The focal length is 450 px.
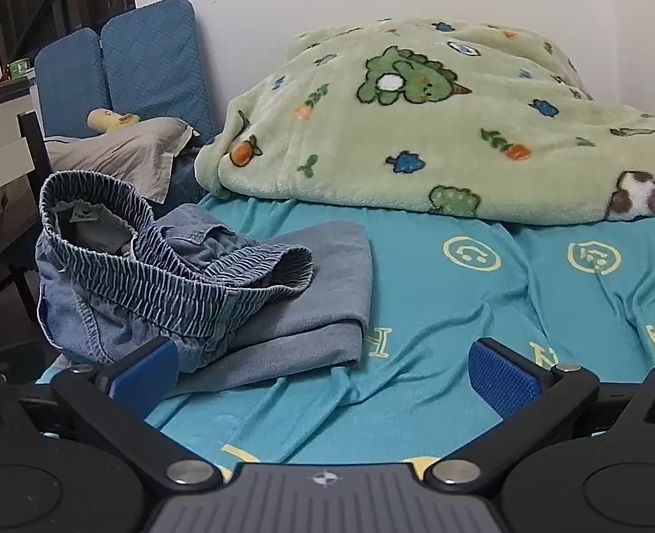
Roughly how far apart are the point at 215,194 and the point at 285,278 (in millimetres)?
396

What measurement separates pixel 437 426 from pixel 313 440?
8.8 cm

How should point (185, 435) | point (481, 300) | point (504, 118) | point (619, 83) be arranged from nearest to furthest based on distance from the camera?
point (185, 435) → point (481, 300) → point (504, 118) → point (619, 83)

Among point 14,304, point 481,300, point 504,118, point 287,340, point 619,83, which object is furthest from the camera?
point 14,304

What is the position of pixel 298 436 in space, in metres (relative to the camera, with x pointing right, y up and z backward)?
(-0.020, -0.119, -0.304)

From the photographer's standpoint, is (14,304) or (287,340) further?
(14,304)

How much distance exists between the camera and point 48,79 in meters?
1.235

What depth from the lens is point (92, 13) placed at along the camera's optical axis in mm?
1318

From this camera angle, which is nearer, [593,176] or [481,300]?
[481,300]

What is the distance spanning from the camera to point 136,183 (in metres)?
0.940

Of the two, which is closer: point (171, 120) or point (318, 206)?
point (318, 206)

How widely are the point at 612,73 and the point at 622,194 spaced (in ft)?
2.711

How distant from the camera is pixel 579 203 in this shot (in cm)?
51.4

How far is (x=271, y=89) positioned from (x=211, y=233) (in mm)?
561

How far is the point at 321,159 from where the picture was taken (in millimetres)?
694

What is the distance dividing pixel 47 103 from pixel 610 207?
1.596 meters

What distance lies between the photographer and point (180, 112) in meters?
1.240

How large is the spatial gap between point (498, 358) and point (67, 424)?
103 mm

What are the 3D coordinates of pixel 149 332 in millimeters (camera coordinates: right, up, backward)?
(-142, -55, -343)

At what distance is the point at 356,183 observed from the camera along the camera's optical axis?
0.662 m

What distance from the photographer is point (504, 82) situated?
0.706 m

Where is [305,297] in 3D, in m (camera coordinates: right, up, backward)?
(-0.020, -0.029, -0.420)

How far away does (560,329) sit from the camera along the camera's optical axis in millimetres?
390
